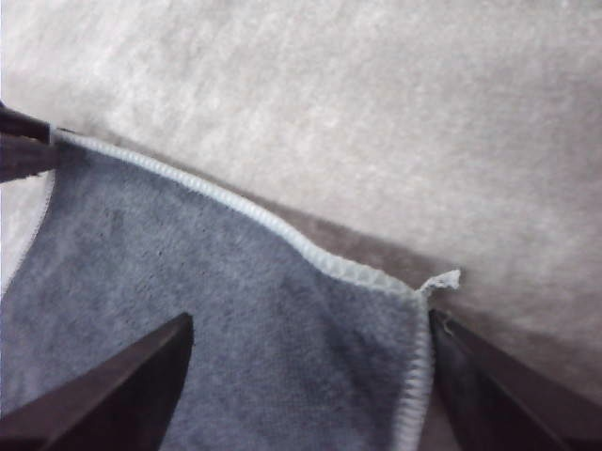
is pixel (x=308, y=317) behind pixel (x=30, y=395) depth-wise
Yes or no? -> no
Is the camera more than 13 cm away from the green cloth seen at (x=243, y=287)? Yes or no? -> No green cloth in view, so I can't say.
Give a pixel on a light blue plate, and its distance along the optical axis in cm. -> This photo doesn't show any light blue plate.
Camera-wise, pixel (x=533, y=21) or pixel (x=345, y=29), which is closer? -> pixel (x=533, y=21)
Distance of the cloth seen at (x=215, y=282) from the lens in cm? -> Looks like 17.8 cm.
